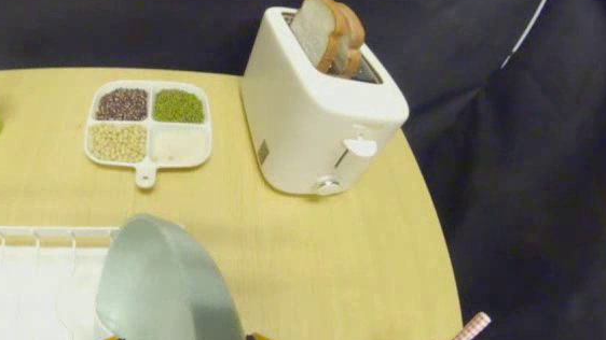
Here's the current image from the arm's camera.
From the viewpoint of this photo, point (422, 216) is 0.58 m away.
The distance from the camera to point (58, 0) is 0.41 m.
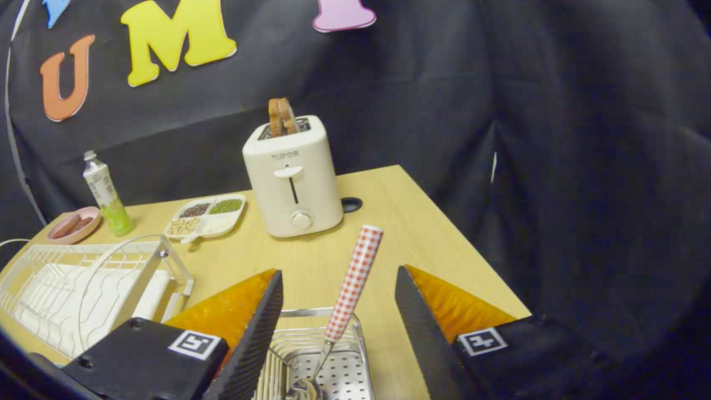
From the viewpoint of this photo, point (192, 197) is 0.69 m away.
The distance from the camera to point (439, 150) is 0.77 m.
